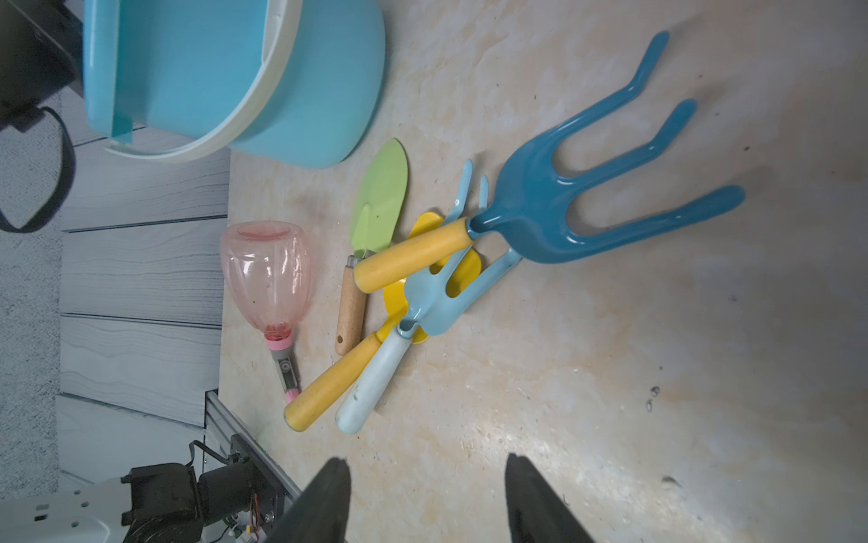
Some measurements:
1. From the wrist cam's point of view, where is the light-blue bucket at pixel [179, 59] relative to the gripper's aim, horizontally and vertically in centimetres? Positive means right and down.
(-14.6, -12.0)
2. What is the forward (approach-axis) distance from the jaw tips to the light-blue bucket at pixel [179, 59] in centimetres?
14.9
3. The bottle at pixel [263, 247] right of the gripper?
No.
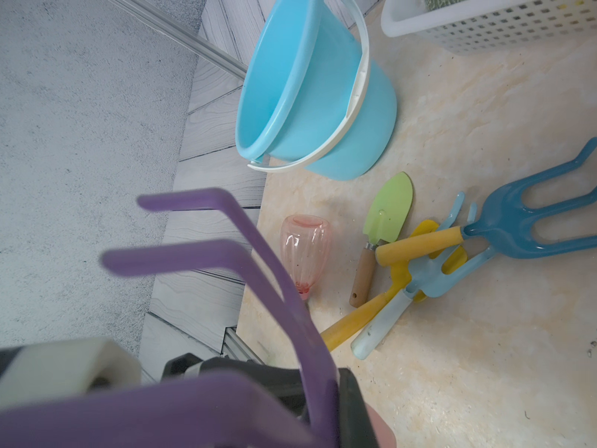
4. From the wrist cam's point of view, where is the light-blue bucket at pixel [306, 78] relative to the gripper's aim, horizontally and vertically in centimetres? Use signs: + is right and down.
(-3.0, -10.8)
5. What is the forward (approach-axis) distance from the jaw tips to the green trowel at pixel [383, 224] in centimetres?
24.6
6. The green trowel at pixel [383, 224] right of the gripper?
Yes.
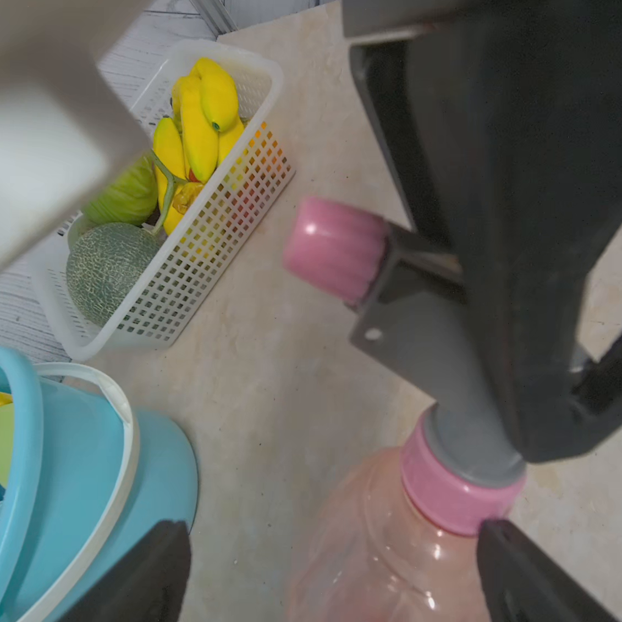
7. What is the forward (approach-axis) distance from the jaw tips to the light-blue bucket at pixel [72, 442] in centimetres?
13.0
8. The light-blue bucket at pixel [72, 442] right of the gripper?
No.
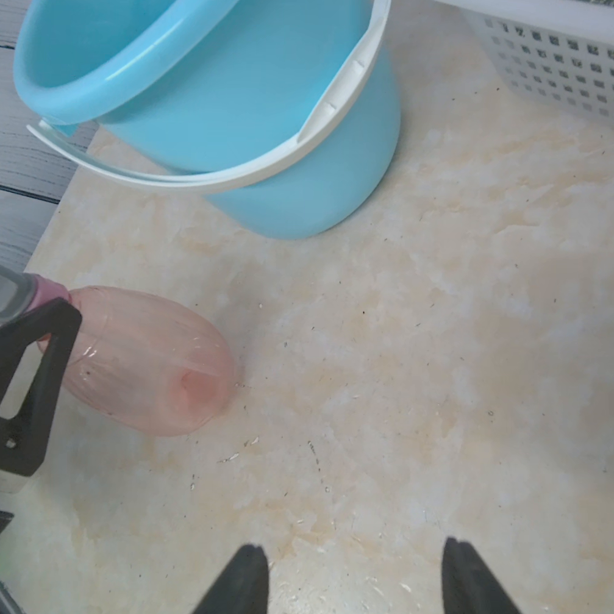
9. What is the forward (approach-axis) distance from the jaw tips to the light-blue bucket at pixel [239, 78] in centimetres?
15.2
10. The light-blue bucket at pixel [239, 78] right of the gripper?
No.
